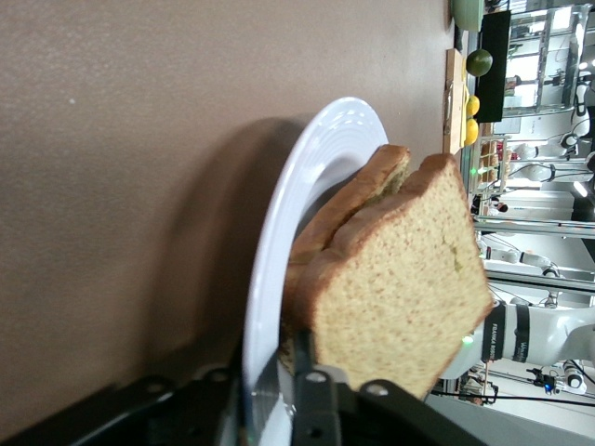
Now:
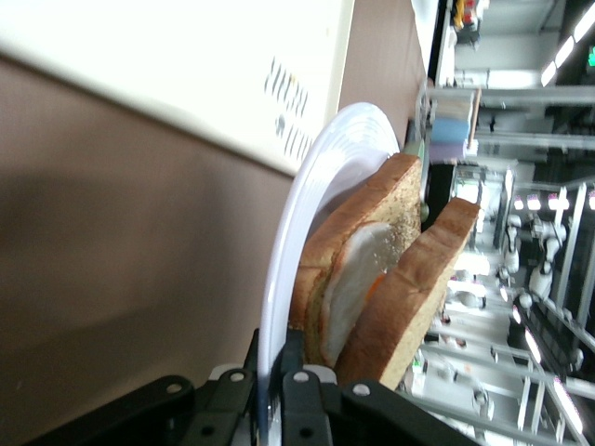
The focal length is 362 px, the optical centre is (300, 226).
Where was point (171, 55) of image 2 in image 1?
out of view
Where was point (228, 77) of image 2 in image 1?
out of view
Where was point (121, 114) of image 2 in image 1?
out of view
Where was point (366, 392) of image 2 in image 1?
on the gripper
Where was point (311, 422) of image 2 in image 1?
on the gripper
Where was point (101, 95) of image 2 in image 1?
out of view
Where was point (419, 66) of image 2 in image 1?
out of view
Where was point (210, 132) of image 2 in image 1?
out of view
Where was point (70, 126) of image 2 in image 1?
out of view
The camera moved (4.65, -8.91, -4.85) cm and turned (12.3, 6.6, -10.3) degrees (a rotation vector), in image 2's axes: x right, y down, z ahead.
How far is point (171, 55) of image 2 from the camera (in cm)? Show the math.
In image 1: out of view, so can't triangulate
Estimated depth ≈ 18.9 cm
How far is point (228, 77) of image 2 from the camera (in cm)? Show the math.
In image 1: out of view, so can't triangulate
Estimated depth ≈ 23.6 cm
